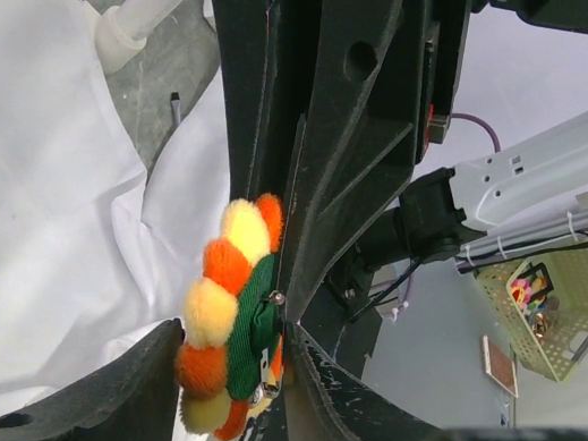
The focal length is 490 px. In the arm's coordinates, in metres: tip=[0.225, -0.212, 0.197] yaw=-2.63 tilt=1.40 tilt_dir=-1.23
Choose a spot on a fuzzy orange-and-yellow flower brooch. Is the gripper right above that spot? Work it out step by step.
Fuzzy orange-and-yellow flower brooch: pixel (230, 354)
Spot straight below the gripper: (6, 408)
Offset right in the picture ≈ -0.017 m, ignoring height (the point only appears right of the landing spot because of the viewpoint)
Offset up in the picture ≈ -0.014 m, ignoring height (the point only appears above the landing spot because of the viewpoint)
Picture right, in the arm's axes = (cos(yaw), sin(yaw)) = (cos(-2.63), sin(-2.63)) = (-0.872, -0.490)
Picture up, in the arm's axes = (-sin(yaw), cos(yaw)) = (0.490, -0.872)
Move = offset right · picture right + offset up · picture up = -0.017 · (-0.872, -0.490) + (-0.014) · (0.490, -0.872) = (0.008, 0.021) m
Target = tip + move = (0.225, -0.212) + (0.008, 0.021) = (0.233, -0.191) m
Length of the move = √(0.008² + 0.021²) = 0.022 m
Lined up (within 0.02 m)? 0.022 ≥ 0.02, so no
